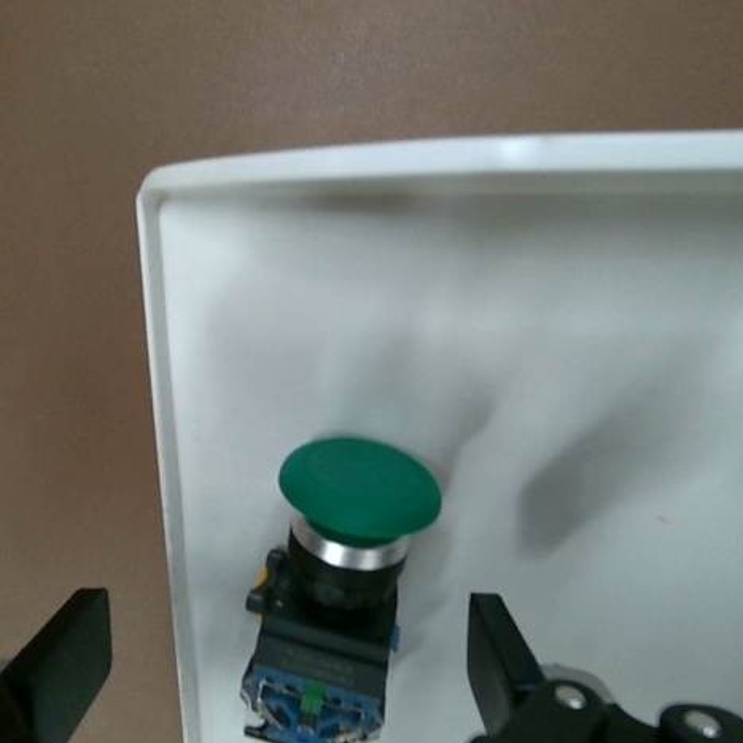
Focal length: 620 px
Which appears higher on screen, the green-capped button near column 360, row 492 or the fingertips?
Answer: The green-capped button near column 360, row 492.
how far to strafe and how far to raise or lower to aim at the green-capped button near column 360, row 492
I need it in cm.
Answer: 1.8 to the right / 2.6 up
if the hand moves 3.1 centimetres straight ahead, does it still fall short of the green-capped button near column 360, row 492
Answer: No.
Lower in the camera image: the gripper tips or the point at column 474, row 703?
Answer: The point at column 474, row 703.
